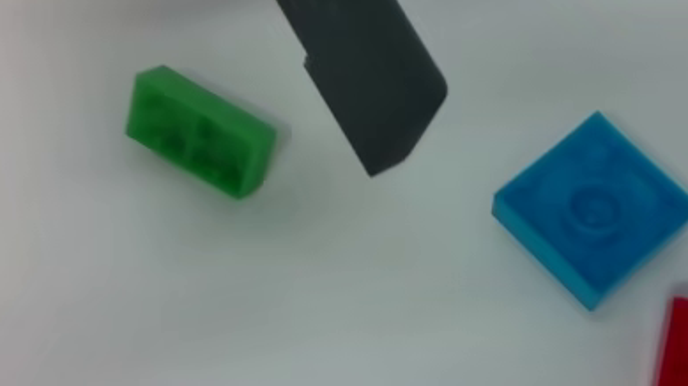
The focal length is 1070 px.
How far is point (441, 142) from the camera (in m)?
0.246
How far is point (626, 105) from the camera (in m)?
0.250
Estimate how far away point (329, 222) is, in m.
0.237
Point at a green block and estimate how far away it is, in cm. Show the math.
Pixel: (221, 144)
Opposite edges: (133, 94), (265, 169)
Span in the image = √((265 - 133)² + (169 - 94)²) = 152 px
True span ≈ 3.3 cm
Depth = focal length · true span / span in the image = 1070 · 3.3 / 152 = 23.2 cm
